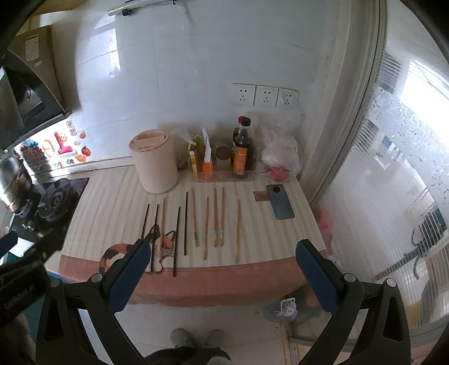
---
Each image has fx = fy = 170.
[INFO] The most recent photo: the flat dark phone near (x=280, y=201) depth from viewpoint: 627 millimetres
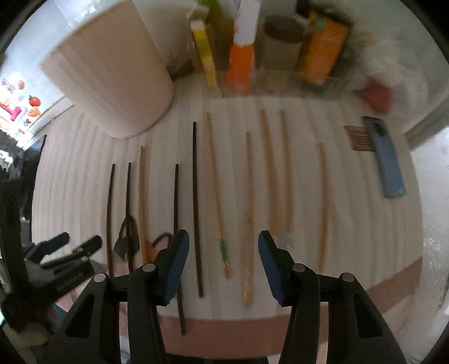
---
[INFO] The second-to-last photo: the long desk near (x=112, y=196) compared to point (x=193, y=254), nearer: point (x=193, y=254)
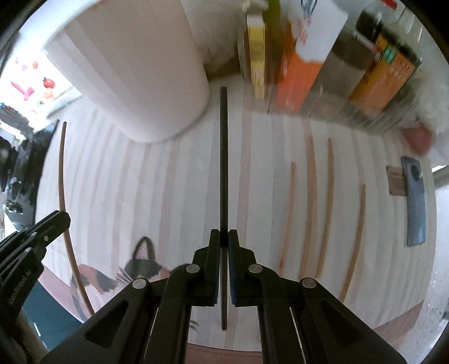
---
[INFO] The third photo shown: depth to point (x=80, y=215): 212 millimetres
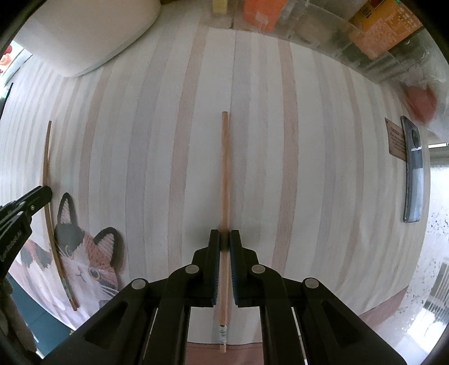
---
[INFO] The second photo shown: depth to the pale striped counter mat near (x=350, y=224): 185 millimetres
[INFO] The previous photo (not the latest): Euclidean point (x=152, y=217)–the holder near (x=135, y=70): 170 millimetres
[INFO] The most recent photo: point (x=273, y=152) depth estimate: 118 millimetres
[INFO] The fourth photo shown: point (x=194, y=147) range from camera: 117 millimetres
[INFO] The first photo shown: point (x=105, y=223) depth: 527 millimetres
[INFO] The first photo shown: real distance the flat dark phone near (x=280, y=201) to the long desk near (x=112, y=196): 675 millimetres
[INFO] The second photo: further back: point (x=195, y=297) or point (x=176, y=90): point (x=176, y=90)
